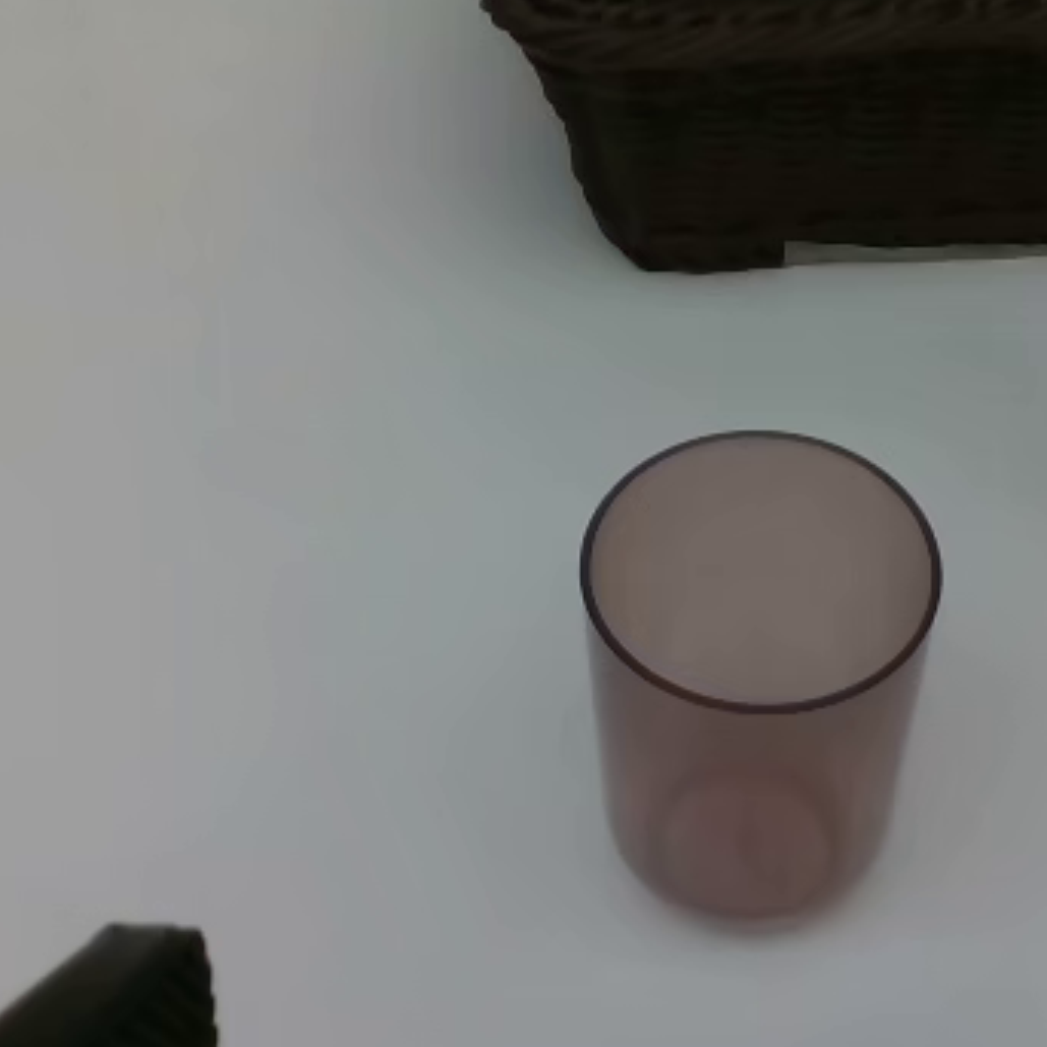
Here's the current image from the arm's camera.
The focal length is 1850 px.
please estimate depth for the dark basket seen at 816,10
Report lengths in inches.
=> 18.4 inches
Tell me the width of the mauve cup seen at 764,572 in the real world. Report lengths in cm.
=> 6.2 centimeters
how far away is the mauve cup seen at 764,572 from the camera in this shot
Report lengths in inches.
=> 15.7 inches
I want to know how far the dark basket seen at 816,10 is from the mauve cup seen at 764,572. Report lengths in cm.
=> 15.5 centimeters
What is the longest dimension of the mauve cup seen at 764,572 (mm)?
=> 105 millimeters
